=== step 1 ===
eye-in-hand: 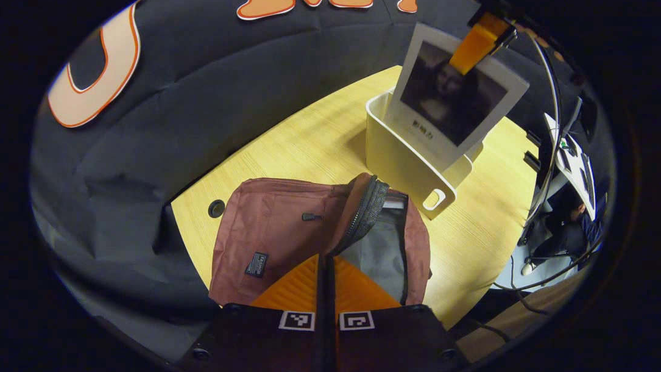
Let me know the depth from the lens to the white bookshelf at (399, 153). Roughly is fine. approx. 302 millimetres
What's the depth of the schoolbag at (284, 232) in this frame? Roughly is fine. approx. 296 millimetres
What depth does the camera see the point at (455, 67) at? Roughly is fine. approx. 158 millimetres
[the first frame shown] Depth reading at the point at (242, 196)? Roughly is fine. approx. 311 millimetres
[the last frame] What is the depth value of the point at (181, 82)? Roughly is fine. approx. 207 millimetres
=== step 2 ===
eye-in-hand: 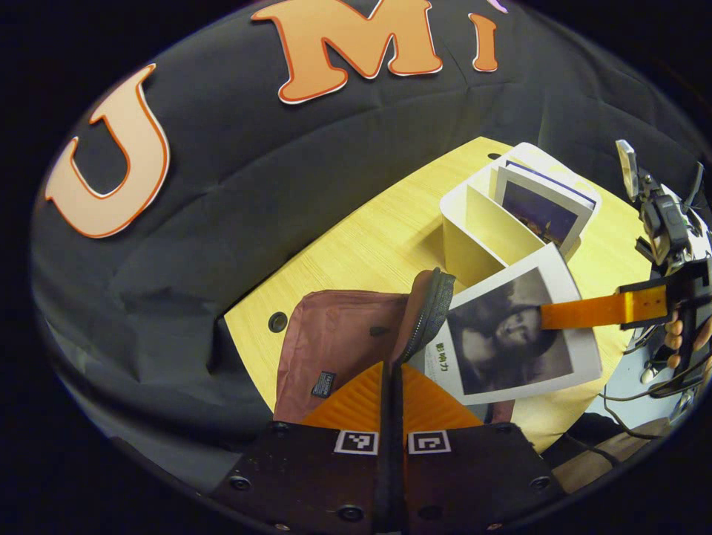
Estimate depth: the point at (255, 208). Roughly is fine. approx. 374 millimetres
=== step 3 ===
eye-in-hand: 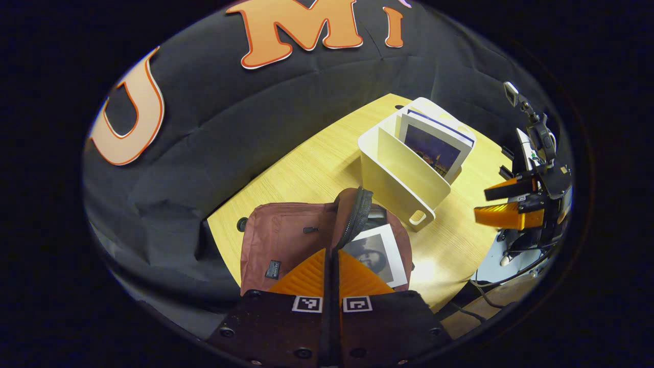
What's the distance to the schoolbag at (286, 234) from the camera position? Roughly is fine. approx. 317 millimetres
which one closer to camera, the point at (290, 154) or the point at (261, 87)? the point at (261, 87)
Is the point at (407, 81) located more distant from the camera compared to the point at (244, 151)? yes
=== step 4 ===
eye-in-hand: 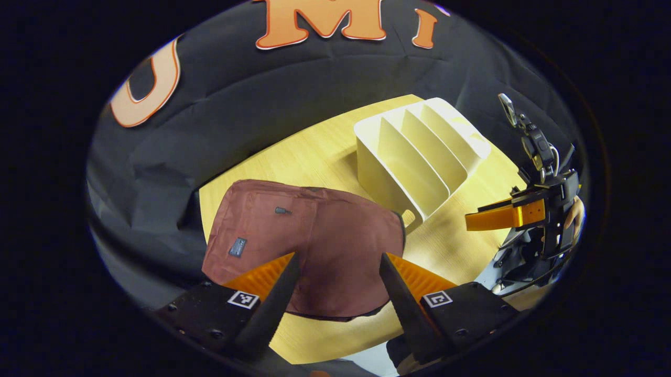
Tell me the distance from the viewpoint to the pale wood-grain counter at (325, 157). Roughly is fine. approx. 486 millimetres
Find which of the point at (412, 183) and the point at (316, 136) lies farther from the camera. the point at (316, 136)
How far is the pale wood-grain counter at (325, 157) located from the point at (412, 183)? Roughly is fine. approx. 262 millimetres
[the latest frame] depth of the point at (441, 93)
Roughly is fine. approx. 652 millimetres
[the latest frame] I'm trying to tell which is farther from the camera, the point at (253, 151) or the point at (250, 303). the point at (253, 151)
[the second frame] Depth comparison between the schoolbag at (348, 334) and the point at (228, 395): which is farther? the point at (228, 395)
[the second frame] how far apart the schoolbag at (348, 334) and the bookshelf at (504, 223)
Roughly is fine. approx. 307 millimetres
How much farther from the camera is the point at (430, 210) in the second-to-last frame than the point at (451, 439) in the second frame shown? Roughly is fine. 188 millimetres
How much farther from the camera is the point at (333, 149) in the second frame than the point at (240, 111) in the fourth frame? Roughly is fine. 65 millimetres
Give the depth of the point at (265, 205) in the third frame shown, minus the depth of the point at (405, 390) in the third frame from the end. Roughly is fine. 235 millimetres
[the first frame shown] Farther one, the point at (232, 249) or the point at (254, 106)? the point at (254, 106)
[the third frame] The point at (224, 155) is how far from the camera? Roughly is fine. approx. 343 millimetres
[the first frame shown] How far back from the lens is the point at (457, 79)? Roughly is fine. approx. 168 millimetres
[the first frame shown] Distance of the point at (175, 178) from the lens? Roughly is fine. approx. 361 millimetres
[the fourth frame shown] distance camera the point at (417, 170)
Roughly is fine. approx. 304 millimetres
